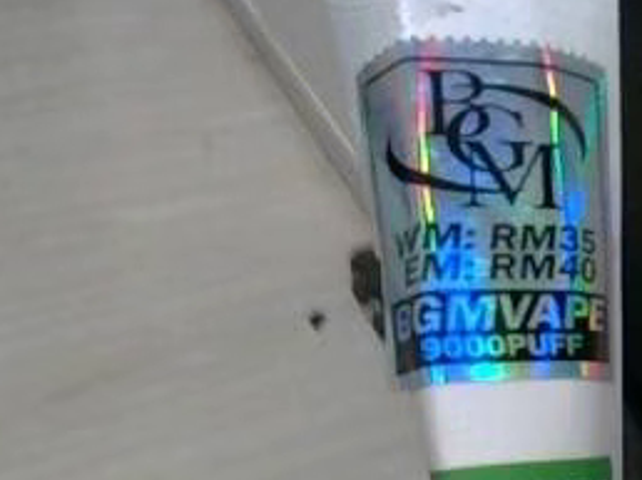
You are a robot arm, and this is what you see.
distance from camera to the shiny holographic sticker at column 483, row 130, in inches? Round it. Format: JSON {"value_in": 3}
How long is the shiny holographic sticker at column 483, row 130 please, in inches? Round it. Format: JSON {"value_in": 1}
